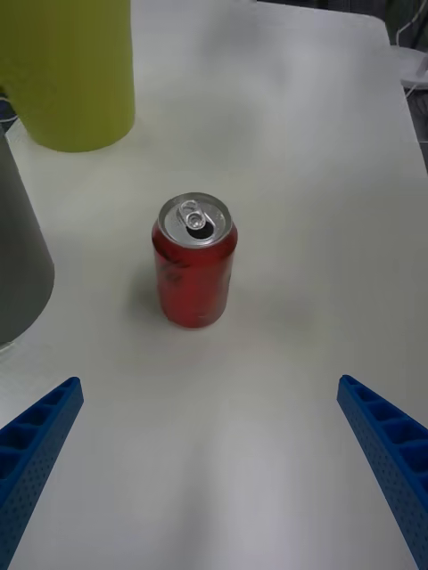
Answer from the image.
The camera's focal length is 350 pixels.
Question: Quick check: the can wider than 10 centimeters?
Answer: no

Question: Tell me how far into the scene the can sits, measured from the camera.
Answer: 25 centimeters

